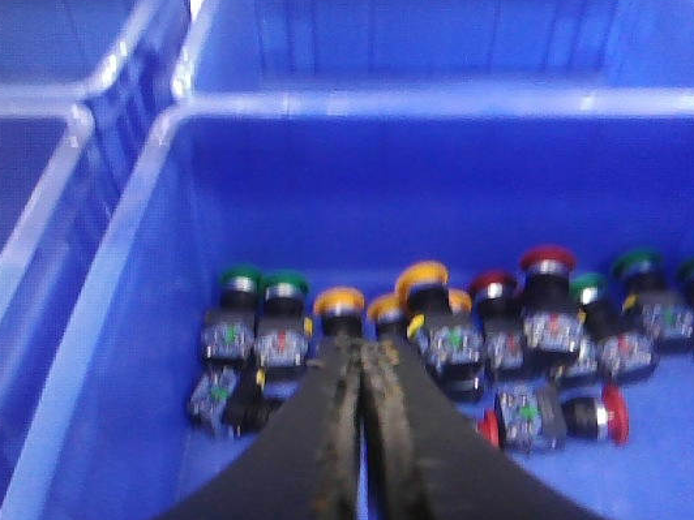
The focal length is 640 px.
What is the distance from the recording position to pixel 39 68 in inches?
27.07

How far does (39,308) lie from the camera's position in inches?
12.95

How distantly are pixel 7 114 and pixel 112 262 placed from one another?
160mm

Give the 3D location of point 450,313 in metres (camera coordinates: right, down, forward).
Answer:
(0.068, 0.035, 0.424)

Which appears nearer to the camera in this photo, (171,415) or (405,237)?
(171,415)

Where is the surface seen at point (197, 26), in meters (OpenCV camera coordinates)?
(-0.114, -0.179, 0.492)

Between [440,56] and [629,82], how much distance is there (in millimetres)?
199

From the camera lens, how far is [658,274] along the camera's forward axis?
0.477 metres

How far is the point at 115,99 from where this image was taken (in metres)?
0.446

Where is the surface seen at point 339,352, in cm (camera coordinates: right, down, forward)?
(-0.1, 1.5, 10.8)

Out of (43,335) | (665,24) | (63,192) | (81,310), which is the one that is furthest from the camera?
(665,24)

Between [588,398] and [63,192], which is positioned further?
[588,398]

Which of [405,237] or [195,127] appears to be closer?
[195,127]

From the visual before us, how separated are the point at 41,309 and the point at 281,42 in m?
0.454

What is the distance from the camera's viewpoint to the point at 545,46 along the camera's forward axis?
27.14 inches

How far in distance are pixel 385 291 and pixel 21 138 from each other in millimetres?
272

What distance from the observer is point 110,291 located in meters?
0.304

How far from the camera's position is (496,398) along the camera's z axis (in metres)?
0.425

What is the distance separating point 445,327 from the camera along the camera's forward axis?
414mm

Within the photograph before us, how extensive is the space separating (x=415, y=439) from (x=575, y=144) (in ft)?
1.249

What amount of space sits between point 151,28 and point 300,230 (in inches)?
7.99

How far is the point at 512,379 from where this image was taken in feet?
1.458

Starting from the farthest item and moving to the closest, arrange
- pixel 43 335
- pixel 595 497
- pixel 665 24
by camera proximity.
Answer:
pixel 665 24, pixel 595 497, pixel 43 335
